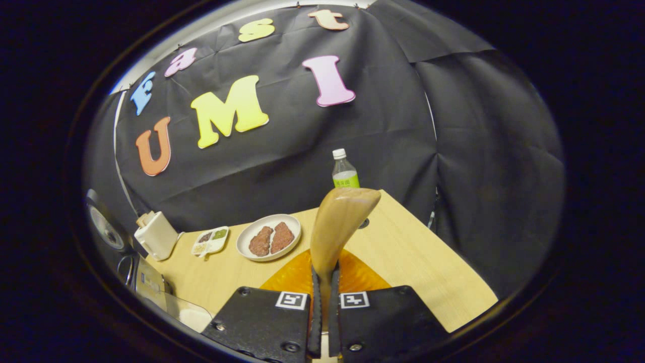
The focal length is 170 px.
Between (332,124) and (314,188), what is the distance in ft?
1.00

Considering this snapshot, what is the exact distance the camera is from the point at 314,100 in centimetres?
55.8

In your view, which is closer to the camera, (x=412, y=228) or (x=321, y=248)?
(x=321, y=248)

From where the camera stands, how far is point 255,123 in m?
0.56

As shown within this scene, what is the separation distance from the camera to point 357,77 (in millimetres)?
534

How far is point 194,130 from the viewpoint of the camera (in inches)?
20.07

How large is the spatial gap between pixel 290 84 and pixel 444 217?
1.07 m

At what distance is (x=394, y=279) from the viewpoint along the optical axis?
22.3cm

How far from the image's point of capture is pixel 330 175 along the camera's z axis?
66.0 cm

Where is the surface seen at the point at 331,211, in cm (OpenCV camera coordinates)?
(0.4, 1.7, 8.8)

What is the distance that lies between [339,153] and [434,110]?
1.968 ft

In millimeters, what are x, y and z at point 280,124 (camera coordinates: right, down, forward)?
(-167, -268, 576)

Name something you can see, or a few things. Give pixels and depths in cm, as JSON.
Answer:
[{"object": "desk", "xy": [418, 262], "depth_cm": 23.9}, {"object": "wooden spoon", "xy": [338, 222], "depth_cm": 8.8}]

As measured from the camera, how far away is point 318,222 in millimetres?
93

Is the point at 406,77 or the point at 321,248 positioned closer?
the point at 321,248

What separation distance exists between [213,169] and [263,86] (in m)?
0.45

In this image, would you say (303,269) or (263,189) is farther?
(263,189)

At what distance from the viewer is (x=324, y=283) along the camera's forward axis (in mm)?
90
